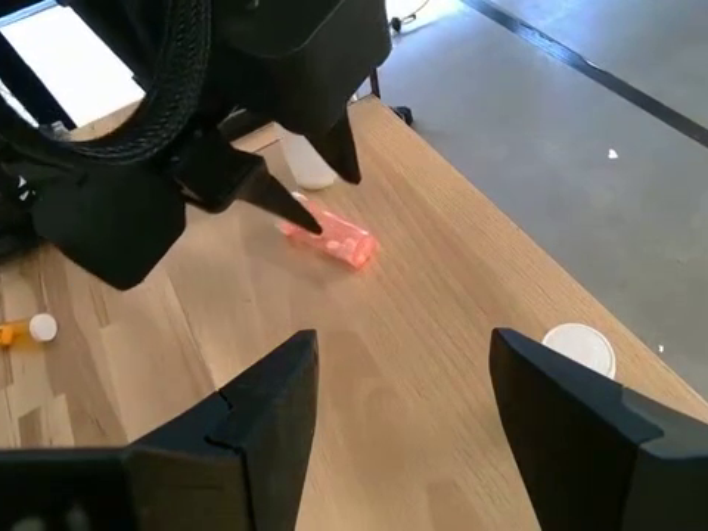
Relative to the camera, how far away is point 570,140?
1622 millimetres

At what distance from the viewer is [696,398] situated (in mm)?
212

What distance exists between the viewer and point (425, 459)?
220 millimetres

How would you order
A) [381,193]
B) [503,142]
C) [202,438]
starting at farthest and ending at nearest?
[503,142] > [381,193] > [202,438]

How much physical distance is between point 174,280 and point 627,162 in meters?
1.620

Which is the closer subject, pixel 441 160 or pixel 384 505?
pixel 384 505

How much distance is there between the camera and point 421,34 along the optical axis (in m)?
2.135

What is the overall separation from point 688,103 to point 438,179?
179.8 centimetres

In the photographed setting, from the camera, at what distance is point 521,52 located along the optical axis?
1.942 metres

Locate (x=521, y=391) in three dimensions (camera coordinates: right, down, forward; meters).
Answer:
(0.031, 0.023, 0.088)

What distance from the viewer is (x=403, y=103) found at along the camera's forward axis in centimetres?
188.5

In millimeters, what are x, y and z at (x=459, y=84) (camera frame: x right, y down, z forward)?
(422, -722, 1891)

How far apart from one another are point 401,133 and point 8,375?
43.7 centimetres

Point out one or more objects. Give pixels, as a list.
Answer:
- white-capped vial (577, 351)

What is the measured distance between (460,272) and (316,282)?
0.279 ft

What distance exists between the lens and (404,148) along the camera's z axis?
33.8 cm

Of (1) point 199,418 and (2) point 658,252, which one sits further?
(2) point 658,252

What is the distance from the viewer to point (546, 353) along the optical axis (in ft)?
0.295
